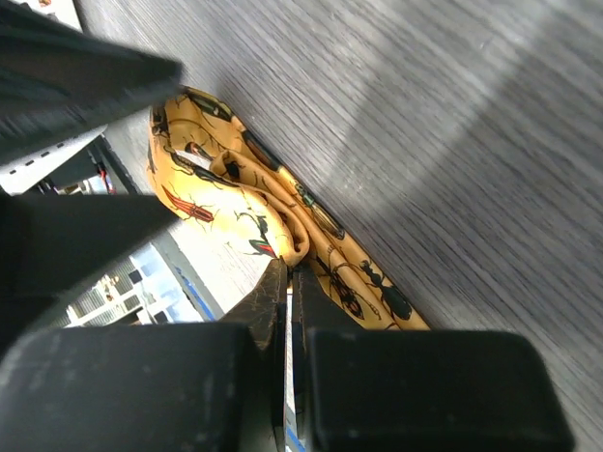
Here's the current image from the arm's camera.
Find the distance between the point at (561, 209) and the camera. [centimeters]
~7.1 centimeters
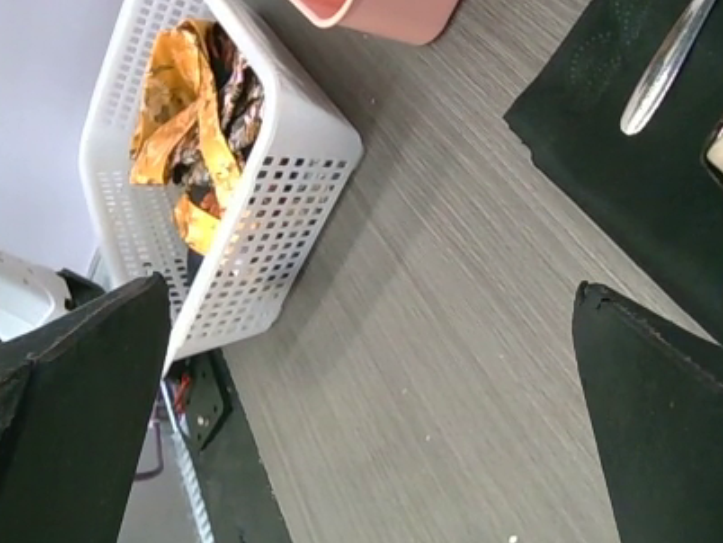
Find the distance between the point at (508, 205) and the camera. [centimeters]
~40.2 centimeters
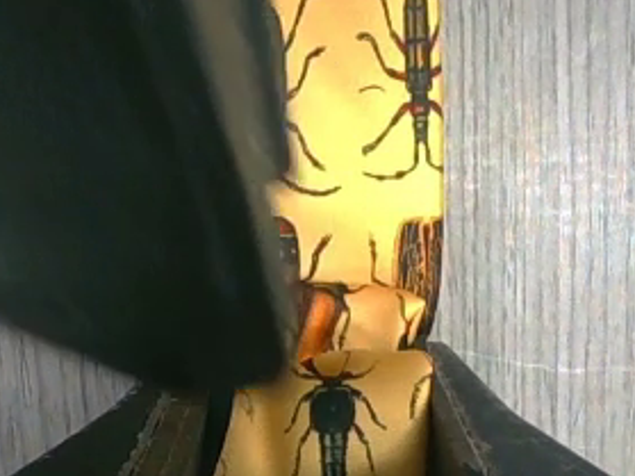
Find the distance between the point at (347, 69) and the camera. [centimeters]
~11.8 centimeters
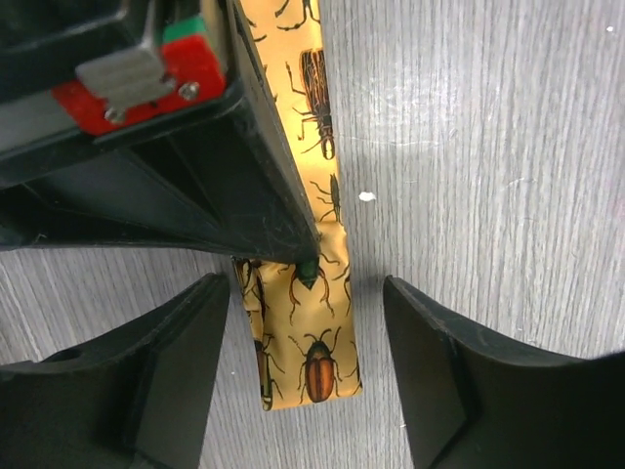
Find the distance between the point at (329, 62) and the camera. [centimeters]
~12.7 centimeters
